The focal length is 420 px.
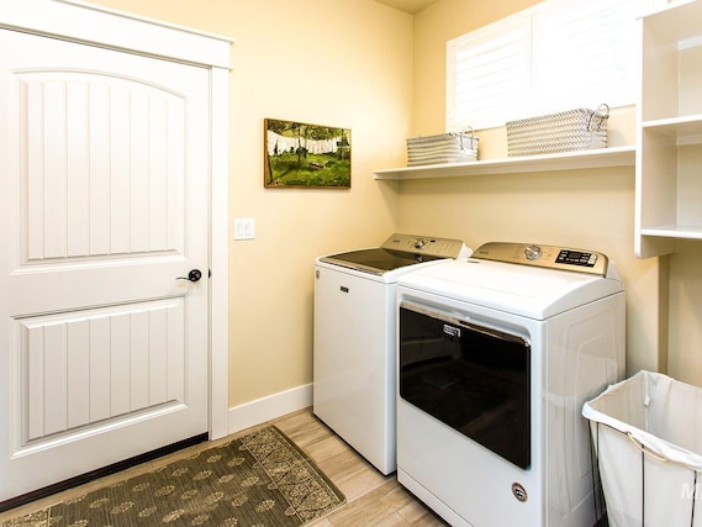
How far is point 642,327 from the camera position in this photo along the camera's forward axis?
173 centimetres

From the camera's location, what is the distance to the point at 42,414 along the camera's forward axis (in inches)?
73.7

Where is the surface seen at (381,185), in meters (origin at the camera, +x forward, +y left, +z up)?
(2.89, -0.22, 0.54)

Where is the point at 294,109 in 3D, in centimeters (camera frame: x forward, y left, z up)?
(245, 33, 89)

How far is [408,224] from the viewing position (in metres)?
2.94

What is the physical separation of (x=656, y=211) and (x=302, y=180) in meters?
1.76

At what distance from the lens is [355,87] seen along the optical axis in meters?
2.69

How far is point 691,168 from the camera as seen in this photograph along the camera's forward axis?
162 centimetres

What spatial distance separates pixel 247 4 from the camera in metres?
2.24

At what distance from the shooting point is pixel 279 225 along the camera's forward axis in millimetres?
2468

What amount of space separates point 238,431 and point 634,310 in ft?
6.87

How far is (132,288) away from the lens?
2040 mm

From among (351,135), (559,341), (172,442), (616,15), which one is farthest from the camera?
(351,135)

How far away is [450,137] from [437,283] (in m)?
0.98

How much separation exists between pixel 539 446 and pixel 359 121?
2119 millimetres

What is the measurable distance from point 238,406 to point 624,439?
187cm

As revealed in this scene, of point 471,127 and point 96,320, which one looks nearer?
point 96,320

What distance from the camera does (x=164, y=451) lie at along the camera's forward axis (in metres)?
2.17

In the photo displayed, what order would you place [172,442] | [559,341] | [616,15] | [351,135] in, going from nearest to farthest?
[559,341]
[616,15]
[172,442]
[351,135]

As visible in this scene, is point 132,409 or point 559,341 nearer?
point 559,341

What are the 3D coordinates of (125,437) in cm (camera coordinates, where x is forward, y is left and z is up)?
(206, 108, -84)

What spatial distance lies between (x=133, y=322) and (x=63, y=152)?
808mm

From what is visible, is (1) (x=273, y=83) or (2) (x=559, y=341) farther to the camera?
(1) (x=273, y=83)
